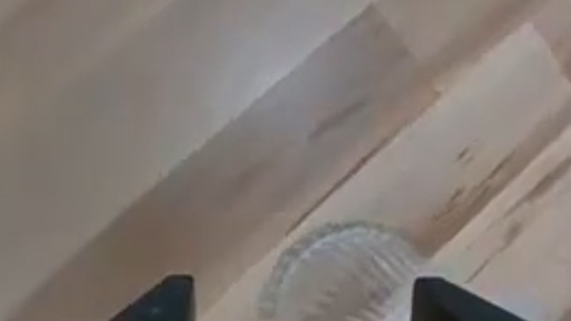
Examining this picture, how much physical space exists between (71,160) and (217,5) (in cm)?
7.4

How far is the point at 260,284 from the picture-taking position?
0.257 m

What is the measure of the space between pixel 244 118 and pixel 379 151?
0.054 m

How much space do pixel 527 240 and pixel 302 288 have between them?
0.097 metres

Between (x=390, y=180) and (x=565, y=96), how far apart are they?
8.5 cm

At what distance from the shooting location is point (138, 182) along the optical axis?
0.243 meters

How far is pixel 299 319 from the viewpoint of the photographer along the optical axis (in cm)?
26.1

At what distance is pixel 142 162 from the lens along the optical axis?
0.799 ft

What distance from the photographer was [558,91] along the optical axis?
0.298 metres

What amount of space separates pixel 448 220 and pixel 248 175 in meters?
0.082

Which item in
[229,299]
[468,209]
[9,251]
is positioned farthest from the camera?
[468,209]

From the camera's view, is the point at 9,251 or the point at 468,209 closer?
the point at 9,251

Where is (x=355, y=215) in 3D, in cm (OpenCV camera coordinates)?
(2.5, 2.1, 26.9)

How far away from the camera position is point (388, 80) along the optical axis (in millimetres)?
273

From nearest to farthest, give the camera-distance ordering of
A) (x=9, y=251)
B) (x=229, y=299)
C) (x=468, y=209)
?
(x=9, y=251)
(x=229, y=299)
(x=468, y=209)

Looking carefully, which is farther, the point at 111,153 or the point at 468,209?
the point at 468,209

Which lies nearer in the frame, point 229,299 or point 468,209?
point 229,299

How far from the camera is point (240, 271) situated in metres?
0.254

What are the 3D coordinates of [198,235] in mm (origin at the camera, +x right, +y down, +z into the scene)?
(-31, 27, 249)

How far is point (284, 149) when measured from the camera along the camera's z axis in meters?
0.260

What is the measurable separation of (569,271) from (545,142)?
0.054 metres

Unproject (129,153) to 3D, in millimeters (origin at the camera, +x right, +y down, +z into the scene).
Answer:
(-54, -2, 242)

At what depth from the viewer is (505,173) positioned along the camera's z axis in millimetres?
290
